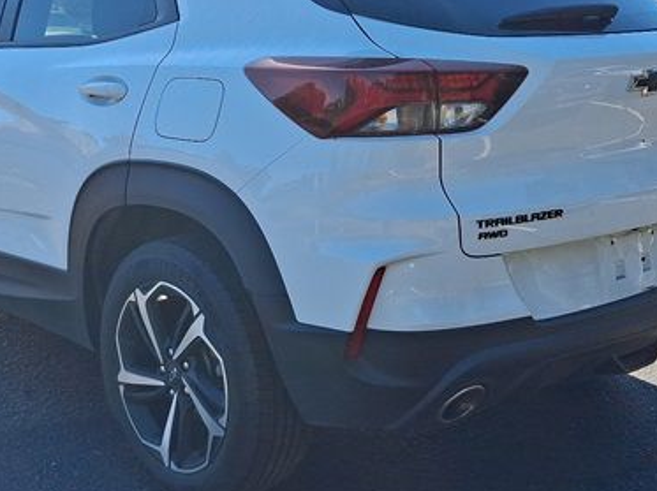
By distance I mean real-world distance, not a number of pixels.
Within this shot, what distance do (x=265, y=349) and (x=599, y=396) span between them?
1630mm

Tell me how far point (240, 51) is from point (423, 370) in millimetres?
974

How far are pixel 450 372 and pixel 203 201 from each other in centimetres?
79

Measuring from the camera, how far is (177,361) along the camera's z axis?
3181 millimetres

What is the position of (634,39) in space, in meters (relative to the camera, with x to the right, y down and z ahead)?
(0.87, -0.59, 3.07)

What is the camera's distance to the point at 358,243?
2600mm

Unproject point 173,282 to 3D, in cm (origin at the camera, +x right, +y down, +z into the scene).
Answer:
(-44, 11, 304)

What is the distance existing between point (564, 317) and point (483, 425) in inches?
41.2

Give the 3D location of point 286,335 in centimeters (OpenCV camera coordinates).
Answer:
(-11, 23, 275)

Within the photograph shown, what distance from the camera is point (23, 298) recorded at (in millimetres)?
3697

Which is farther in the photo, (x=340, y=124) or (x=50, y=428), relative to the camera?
(x=50, y=428)

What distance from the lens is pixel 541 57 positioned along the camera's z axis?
9.03ft

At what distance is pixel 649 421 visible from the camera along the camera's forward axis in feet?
12.5

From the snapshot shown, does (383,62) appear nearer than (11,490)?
Yes

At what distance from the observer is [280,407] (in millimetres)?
2940

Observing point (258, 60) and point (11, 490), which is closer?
point (258, 60)

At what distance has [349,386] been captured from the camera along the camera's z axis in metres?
2.71

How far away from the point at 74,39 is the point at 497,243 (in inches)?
63.8

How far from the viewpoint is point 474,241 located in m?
2.64

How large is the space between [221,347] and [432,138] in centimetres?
84

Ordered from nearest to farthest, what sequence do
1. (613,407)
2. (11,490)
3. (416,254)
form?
1. (416,254)
2. (11,490)
3. (613,407)

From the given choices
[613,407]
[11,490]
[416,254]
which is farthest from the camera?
[613,407]

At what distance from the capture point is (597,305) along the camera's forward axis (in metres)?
2.92
